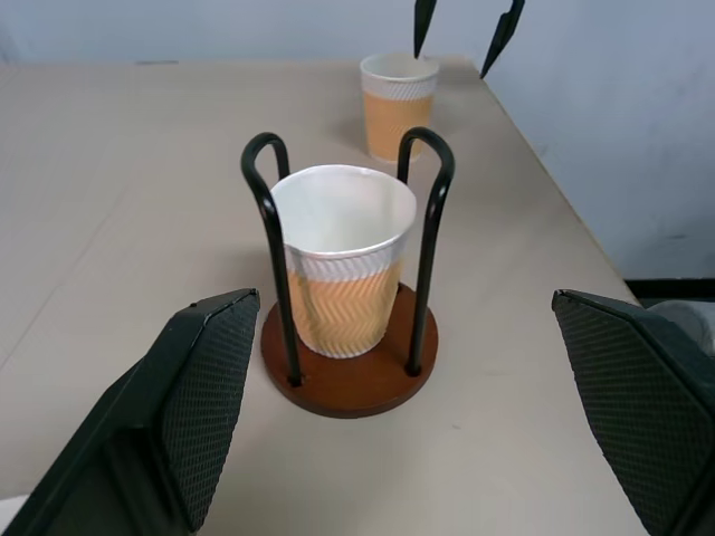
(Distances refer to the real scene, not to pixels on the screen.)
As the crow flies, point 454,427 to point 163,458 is 19 centimeters.
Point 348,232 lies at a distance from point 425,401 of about 10 centimeters.
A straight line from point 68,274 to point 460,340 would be 28 centimeters long.
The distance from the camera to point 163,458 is 6 centimeters.
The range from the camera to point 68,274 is 31 centimeters.
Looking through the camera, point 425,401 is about 24 centimeters away.
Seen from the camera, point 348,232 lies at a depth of 25 centimeters.
